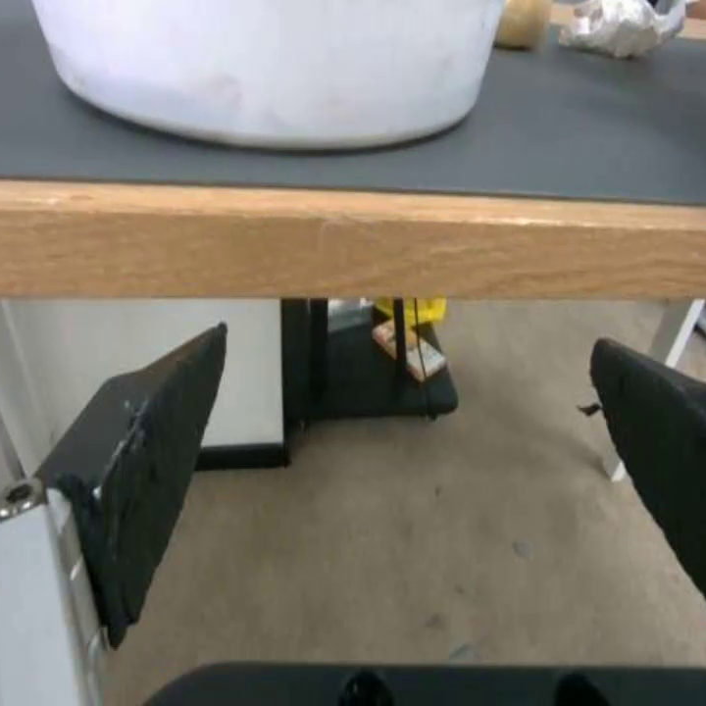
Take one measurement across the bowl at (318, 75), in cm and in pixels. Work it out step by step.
Actual size ~ 15.9 cm
Endpoints: (58, 75), (483, 75)
Size in pixels = 483 - 58 = 425 px
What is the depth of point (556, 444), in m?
1.207
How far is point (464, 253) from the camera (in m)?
0.151
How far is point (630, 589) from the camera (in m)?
0.938
